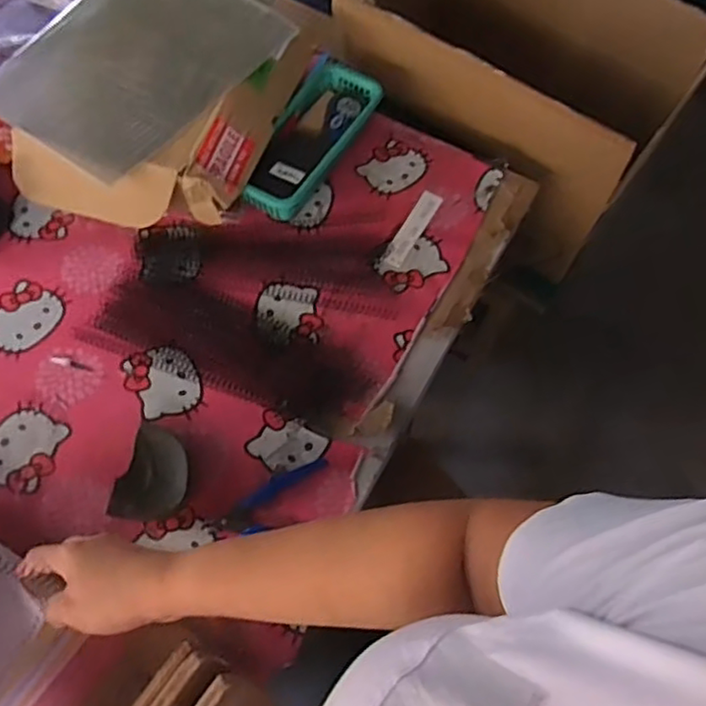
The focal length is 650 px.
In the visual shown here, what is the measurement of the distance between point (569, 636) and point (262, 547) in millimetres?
238

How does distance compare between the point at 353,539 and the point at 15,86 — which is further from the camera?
the point at 15,86

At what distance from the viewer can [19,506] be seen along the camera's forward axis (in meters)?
0.598

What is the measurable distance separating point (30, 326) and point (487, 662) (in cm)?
60.0

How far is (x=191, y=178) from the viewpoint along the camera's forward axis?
687 mm

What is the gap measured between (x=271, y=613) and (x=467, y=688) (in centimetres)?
19.9

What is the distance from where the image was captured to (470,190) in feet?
2.591

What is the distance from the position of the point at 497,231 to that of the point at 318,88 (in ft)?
0.940

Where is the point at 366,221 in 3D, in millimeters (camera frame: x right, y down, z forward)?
(16, -155, 771)

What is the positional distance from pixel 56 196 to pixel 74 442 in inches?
10.59

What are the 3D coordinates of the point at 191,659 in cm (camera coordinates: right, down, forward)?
(-11.0, 20.9, 44.1)

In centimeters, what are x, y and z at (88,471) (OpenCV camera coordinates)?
(-25.4, 11.4, 62.6)

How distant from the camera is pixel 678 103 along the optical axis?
900 millimetres

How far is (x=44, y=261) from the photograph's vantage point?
0.730 metres

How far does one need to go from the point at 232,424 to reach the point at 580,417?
942mm

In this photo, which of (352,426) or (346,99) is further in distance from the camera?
(346,99)

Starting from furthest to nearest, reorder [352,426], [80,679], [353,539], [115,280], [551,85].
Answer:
[551,85], [115,280], [352,426], [80,679], [353,539]

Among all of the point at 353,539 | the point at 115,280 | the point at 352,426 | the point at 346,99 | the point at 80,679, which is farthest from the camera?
the point at 346,99

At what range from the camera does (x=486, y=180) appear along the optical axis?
0.801 meters

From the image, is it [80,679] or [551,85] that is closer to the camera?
[80,679]

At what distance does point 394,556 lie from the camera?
0.409 metres

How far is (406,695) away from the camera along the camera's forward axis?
286 mm

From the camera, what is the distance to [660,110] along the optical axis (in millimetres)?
930
